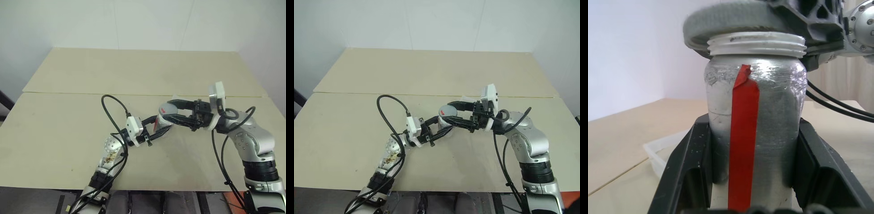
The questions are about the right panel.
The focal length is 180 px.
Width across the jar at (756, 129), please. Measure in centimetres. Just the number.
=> 3.6
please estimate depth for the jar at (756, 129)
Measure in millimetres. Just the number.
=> 63
